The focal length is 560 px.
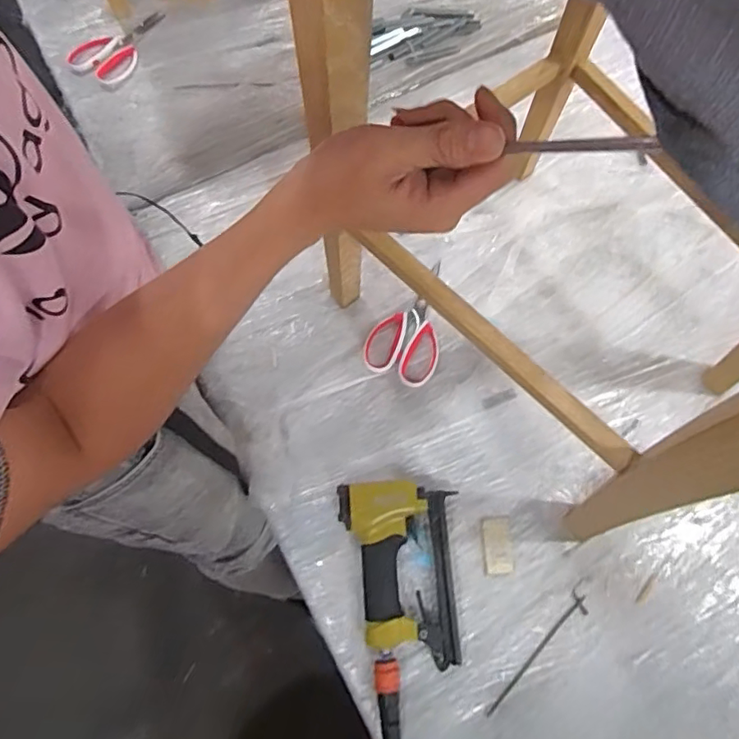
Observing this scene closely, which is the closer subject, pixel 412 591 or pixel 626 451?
pixel 626 451

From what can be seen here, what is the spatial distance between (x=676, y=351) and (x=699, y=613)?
32.2cm

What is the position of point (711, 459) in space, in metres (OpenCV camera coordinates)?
(0.225, 0.056, 0.365)

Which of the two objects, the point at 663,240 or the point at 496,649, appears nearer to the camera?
the point at 496,649

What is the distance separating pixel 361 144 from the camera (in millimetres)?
275

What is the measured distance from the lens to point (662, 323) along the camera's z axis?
2.523 feet

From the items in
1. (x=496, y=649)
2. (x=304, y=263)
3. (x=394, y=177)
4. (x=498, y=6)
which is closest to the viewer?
(x=394, y=177)

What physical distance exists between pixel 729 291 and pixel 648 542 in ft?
1.250

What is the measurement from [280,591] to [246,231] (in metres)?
0.911

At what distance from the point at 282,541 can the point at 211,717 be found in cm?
70.1

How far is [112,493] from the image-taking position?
0.547 m

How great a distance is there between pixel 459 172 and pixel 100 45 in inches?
36.39

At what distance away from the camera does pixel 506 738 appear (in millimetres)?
651

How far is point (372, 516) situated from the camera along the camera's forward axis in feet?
2.227

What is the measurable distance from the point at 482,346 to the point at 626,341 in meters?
0.347

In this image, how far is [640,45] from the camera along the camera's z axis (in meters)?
0.166

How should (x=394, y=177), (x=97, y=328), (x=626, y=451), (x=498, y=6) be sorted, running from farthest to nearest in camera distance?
(x=498, y=6) → (x=626, y=451) → (x=97, y=328) → (x=394, y=177)

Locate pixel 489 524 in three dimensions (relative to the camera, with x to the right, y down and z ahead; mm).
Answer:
(150, 180, 708)

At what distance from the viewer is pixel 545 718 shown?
653mm

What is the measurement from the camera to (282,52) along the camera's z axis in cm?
89.5

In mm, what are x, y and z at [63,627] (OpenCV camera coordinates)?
(-623, 513, 1304)

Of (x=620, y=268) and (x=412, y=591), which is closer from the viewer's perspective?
(x=412, y=591)

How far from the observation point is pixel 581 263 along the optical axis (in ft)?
2.618
